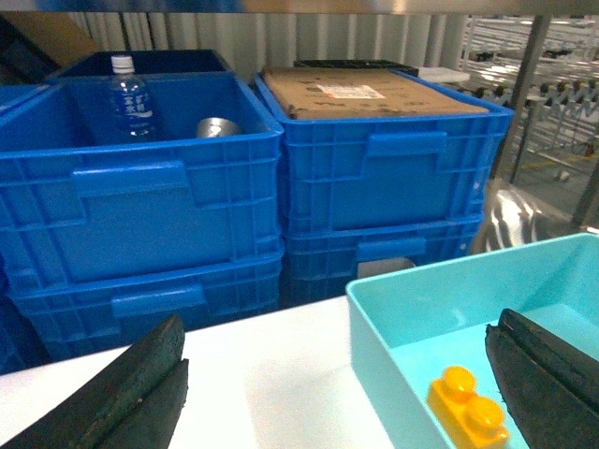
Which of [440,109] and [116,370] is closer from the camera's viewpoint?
[116,370]

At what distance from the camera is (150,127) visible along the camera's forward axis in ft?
2.195

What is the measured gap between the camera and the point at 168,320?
0.308 ft

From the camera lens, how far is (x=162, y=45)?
1.640 meters

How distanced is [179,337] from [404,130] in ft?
1.432

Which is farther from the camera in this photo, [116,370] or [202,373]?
[202,373]

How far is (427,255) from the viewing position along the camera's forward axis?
0.588 m

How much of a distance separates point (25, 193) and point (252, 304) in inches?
10.96

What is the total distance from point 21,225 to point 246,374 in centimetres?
27.2

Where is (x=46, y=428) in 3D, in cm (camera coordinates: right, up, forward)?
(-4.3, -3.3, 6.3)

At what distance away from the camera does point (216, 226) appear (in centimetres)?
43.7

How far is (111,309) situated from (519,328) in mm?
448

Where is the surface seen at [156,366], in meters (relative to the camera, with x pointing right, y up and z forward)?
(-0.033, -0.029, 0.083)

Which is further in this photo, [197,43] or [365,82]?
[197,43]

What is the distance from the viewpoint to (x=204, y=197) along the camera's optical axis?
1.354 ft

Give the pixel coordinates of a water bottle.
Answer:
(130, 89)

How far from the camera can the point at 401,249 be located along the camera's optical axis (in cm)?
55.2

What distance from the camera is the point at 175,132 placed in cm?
74.6
